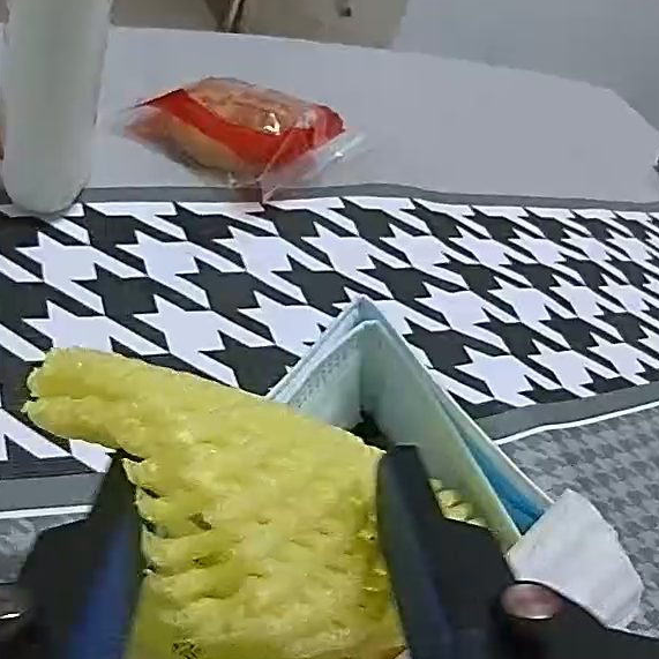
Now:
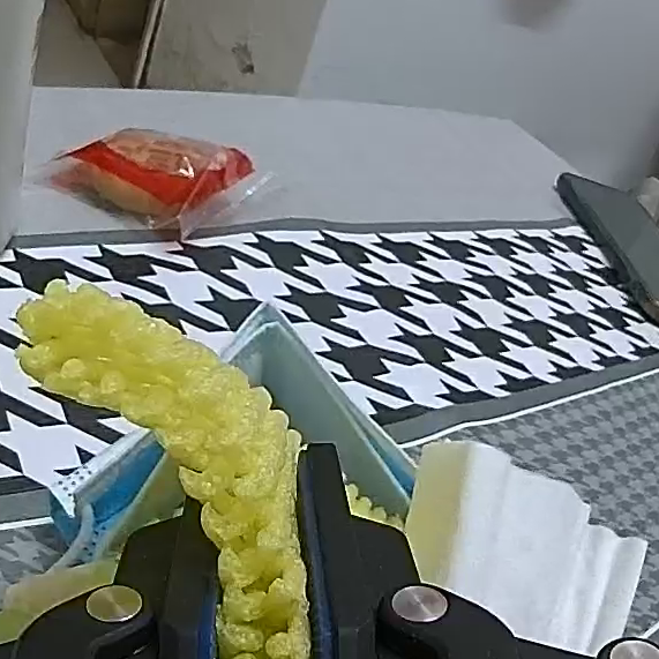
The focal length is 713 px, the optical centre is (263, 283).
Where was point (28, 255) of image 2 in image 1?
[97, 210]
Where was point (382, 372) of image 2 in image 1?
[465, 361]
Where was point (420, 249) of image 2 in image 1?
[514, 226]
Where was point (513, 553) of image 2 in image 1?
hidden
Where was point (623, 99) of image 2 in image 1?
out of view
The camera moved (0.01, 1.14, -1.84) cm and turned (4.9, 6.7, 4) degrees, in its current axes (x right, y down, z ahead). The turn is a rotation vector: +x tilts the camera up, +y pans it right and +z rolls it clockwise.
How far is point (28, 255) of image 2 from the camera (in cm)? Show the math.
In image 1: (97, 210)
Lens distortion: too large to triangulate
Depth ≈ 27.3 cm
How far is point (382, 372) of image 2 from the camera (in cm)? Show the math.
In image 1: (465, 361)
Lens distortion: too large to triangulate
Depth ≈ 27.3 cm
